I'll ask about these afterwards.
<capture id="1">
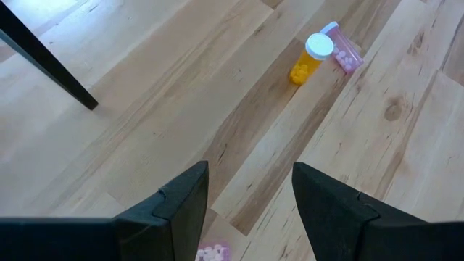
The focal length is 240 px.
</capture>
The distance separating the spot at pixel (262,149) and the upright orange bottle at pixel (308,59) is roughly 4.2 in.
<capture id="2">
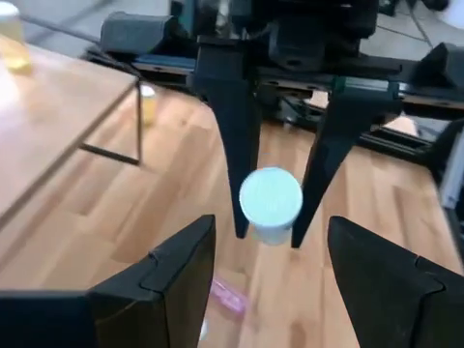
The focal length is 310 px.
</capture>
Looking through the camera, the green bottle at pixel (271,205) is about 5.2 in away.
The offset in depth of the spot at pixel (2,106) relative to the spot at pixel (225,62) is 6.1 in.
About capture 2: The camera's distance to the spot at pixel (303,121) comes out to 24.5 in.
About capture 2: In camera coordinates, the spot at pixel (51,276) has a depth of 13.8 in.
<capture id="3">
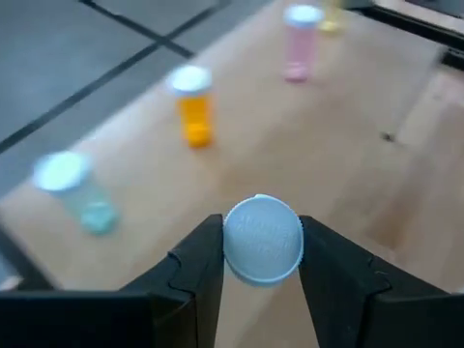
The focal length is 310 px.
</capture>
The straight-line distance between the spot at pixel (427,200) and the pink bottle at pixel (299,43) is 10.4 in.
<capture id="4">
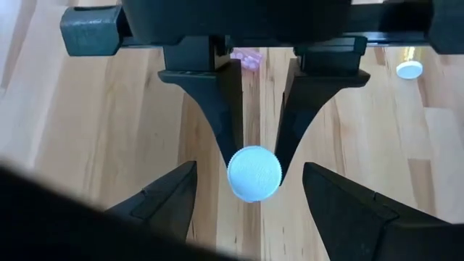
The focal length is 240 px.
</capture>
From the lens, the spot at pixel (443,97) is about 12.5 in away.
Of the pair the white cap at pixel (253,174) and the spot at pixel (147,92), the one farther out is the spot at pixel (147,92).
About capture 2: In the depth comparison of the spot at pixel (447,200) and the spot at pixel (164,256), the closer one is the spot at pixel (164,256).
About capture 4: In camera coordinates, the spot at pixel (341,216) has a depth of 3.0 in.
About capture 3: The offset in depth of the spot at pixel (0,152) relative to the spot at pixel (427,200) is 45.9 in.
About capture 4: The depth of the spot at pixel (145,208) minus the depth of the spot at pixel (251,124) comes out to -8.1 in.
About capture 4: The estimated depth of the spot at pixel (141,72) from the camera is 10.5 in.
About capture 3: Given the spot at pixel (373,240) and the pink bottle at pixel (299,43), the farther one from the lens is the spot at pixel (373,240).
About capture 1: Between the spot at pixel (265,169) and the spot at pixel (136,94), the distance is 6.4 in.
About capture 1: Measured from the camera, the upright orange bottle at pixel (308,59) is 9.5 in away.
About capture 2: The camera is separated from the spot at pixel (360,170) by 22.8 in.
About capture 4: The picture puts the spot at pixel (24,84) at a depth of 9.6 in.
